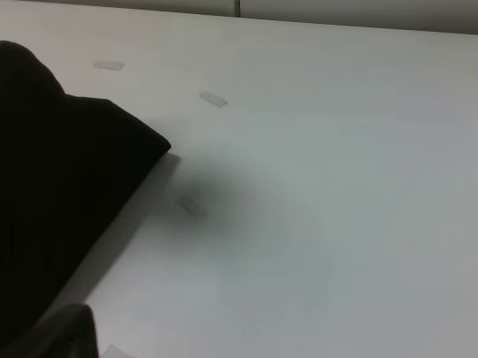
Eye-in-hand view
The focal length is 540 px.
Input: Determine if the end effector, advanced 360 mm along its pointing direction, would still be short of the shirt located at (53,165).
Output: nope
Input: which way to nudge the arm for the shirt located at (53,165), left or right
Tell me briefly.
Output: Going by the photo, left.
